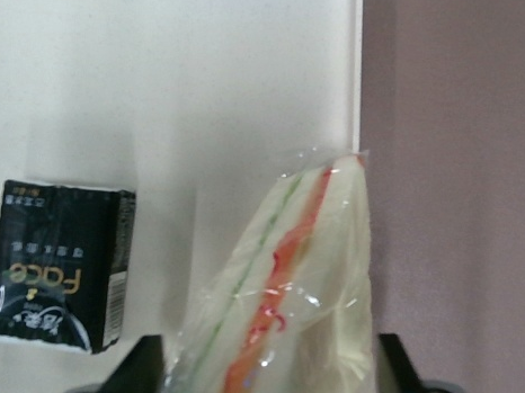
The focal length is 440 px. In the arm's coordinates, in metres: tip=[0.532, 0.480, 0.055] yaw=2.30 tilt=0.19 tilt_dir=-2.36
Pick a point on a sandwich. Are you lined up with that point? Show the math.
Sandwich: at (274, 306)
Where the gripper would land: (274, 344)
Gap right in the picture ≈ 0.001 m
Gap up in the picture ≈ 0.014 m
Picture right, in the arm's axes = (cos(yaw), sin(yaw)) = (cos(2.30), sin(2.30)) = (-0.666, 0.746)
Picture up, in the arm's axes = (-sin(yaw), cos(yaw)) = (-0.746, -0.666)
Move = gap right × picture right + gap up × picture up = 0.001 × (-0.666, 0.746) + 0.014 × (-0.746, -0.666) = (-0.011, -0.009) m
Target = tip + move = (0.532, 0.480) + (-0.011, -0.009) = (0.521, 0.471) m
Length of the move = √((-0.011)² + (-0.009)²) = 0.014 m
Lined up (within 0.02 m)? 0.014 < 0.02, so yes
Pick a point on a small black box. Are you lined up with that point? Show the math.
Small black box: at (59, 267)
Where the gripper would land: (274, 344)
Gap right in the picture ≈ -0.098 m
Gap up in the picture ≈ 0.026 m
Picture right, in the arm's axes = (cos(yaw), sin(yaw)) = (cos(2.30), sin(2.30)) = (-0.666, 0.746)
Picture up, in the arm's axes = (-sin(yaw), cos(yaw)) = (-0.746, -0.666)
Move = gap right × picture right + gap up × picture up = -0.098 × (-0.666, 0.746) + 0.026 × (-0.746, -0.666) = (0.046, -0.090) m
Target = tip + move = (0.532, 0.480) + (0.046, -0.090) = (0.578, 0.390) m
Length of the move = √(0.046² + (-0.090)²) = 0.101 m
Lined up (within 0.02 m)? 0.101 ≥ 0.02, so no
